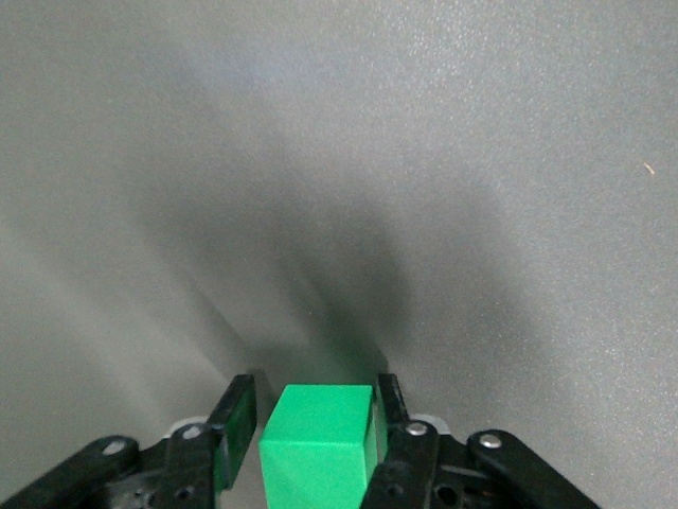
What depth does the camera see the point at x=76, y=94 at, in metres? Reply in plain English. -> The point at x=76, y=94 lies at roughly 0.148 m from the camera.
Say the depth of the green cube near x=317, y=446. Answer in metres. Reply in plain English. -> From the viewpoint of this photo, the green cube near x=317, y=446 is 0.128 m away.
What's the as-the-crow-flies distance from the point at x=167, y=55 to the green cube near x=317, y=446, in metres? Reply in plain English. -> Measured in 3D, the distance from the point at x=167, y=55 to the green cube near x=317, y=446 is 0.139 m.
How much distance lies between the point at x=230, y=406 and the point at x=160, y=53, point to point, in metres? Reply in plain English. -> Straight-line distance, the point at x=230, y=406 to the point at x=160, y=53: 0.122 m.
quick q: the point at x=210, y=94 under 0.34 m from the cam? Reply YES or NO. -> YES.
